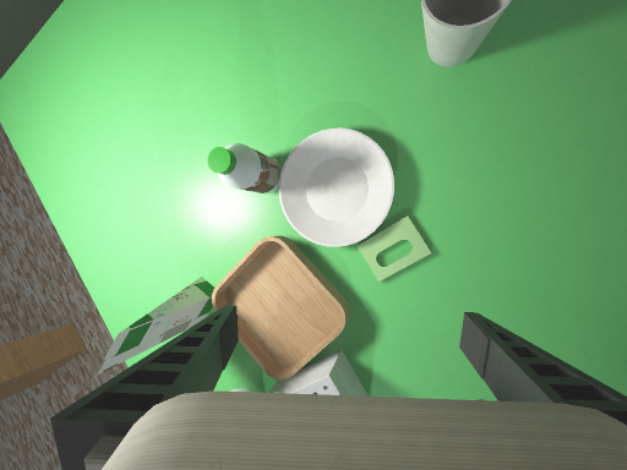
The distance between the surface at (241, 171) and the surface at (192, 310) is 22.1 cm.
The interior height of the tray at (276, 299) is 2.8 cm.
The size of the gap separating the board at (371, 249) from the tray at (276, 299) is 5.6 cm.
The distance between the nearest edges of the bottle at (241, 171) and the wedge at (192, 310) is 17.2 cm.
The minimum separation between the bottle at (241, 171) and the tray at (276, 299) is 6.6 cm.
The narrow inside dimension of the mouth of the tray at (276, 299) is 14.5 cm.
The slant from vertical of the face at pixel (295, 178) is 58 deg.
